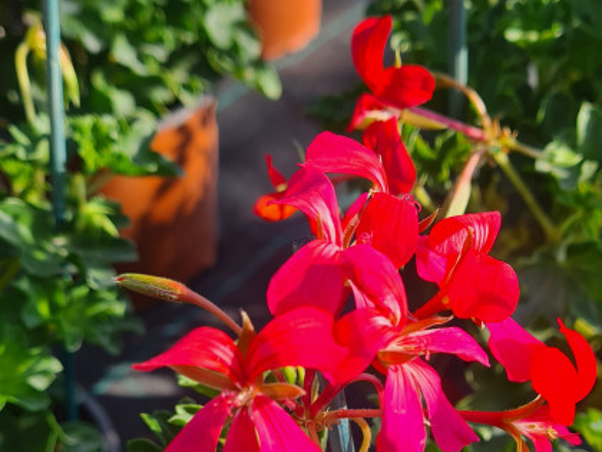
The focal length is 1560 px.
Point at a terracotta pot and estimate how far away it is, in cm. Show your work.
Location: (175, 200)
Endpoints: (145, 303), (205, 96)
Apparent span = sqrt((205 - 145)^2 + (303 - 96)^2) = 216 px
True span: about 11.5 cm
Depth = focal length * true span / apparent span = 1560 * 11.5 / 216 = 83.1 cm
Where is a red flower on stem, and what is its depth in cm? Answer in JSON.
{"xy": [539, 413], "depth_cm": 40.3}
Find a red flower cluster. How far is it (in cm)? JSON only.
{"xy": [364, 332], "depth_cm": 35.7}
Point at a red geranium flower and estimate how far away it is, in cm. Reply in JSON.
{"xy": [248, 418], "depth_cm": 37.1}
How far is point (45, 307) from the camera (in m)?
0.60
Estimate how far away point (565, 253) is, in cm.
63.8
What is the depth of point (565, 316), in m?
0.64
